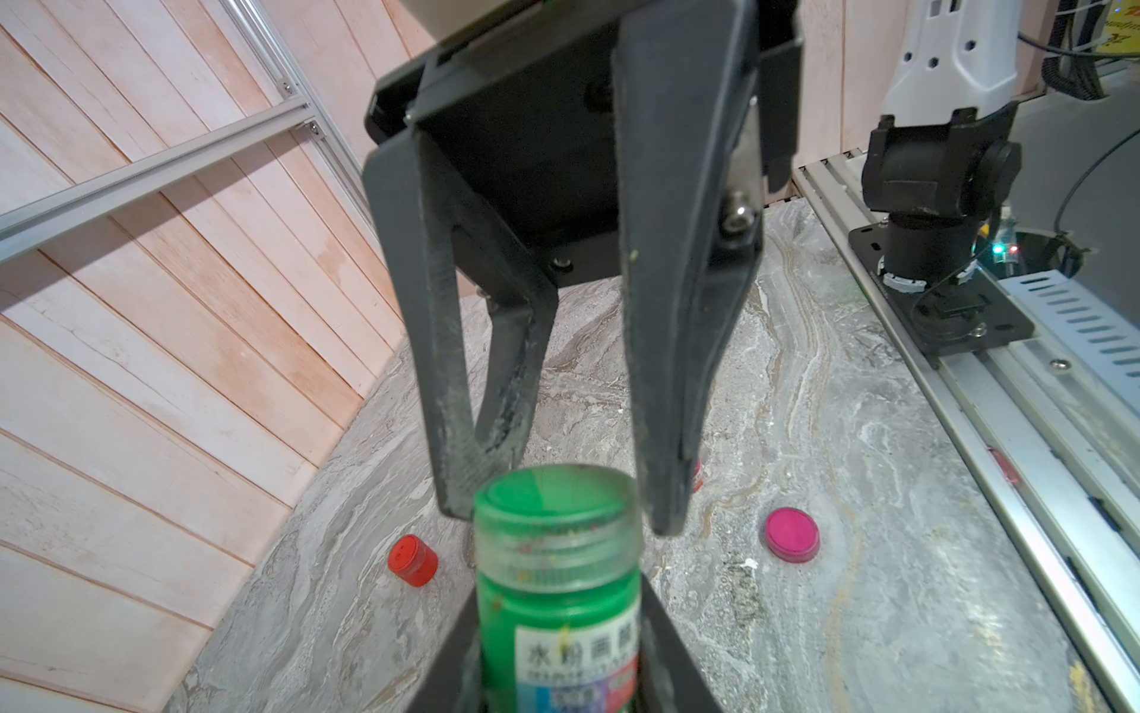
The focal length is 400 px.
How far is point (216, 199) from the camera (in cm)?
53.2
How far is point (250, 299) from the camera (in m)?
0.552
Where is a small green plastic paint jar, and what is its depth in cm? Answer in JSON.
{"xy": [583, 666], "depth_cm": 6.2}
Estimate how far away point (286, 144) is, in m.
0.627
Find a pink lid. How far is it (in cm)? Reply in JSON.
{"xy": [789, 528], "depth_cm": 27.7}
